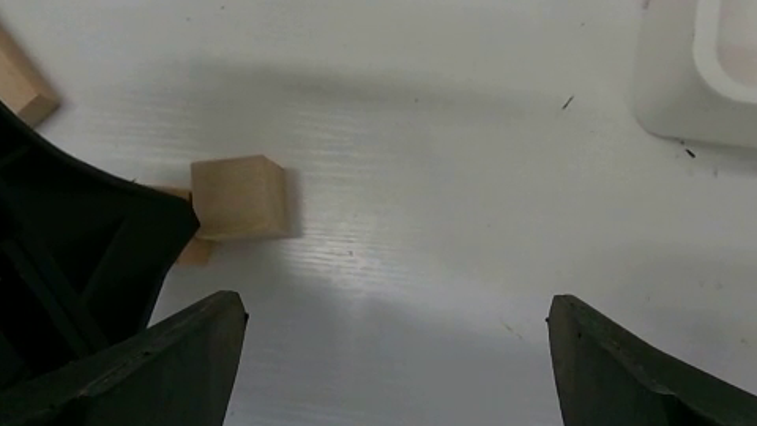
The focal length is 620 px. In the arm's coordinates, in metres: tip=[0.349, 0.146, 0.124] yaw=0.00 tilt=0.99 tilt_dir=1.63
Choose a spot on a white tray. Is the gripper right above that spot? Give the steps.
White tray: pixel (672, 92)
Going straight down, the gripper lands at: (429, 304)
Offset right in the picture ≈ 0.084 m
Offset up in the picture ≈ 0.069 m
Picture right, in the arm's axes = (cos(yaw), sin(yaw)) = (cos(0.00), sin(0.00)) = (1.000, 0.000)
Picture up, in the arm's axes = (-sin(yaw), cos(yaw)) = (0.000, 1.000)
Move = offset right × picture right + offset up × picture up = 0.084 × (1.000, 0.000) + 0.069 × (0.000, 1.000) = (0.084, 0.069) m
Target = tip + move = (0.349, 0.146) + (0.084, 0.069) = (0.433, 0.215) m
Distance to move = √(0.084² + 0.069²) = 0.109 m
Lined up (within 0.02 m)? 0.109 ≥ 0.02, so no
